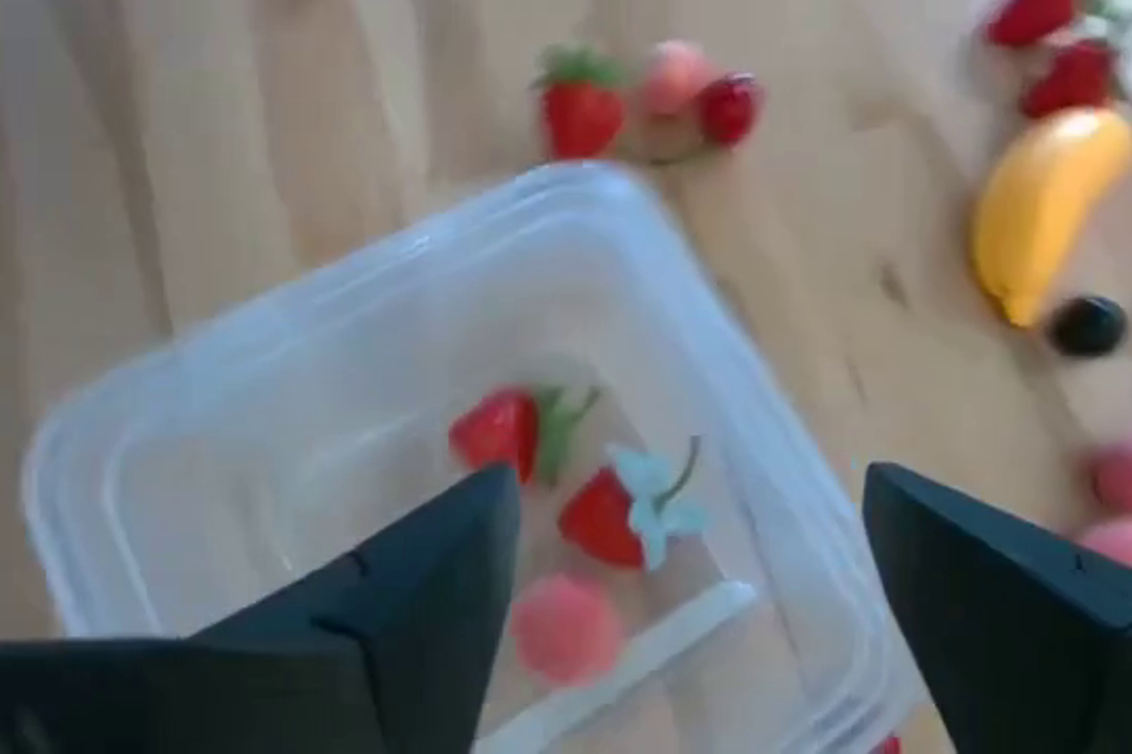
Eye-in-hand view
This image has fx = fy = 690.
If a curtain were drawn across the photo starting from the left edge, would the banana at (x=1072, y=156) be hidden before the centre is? no
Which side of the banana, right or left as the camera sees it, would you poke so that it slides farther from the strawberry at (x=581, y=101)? left
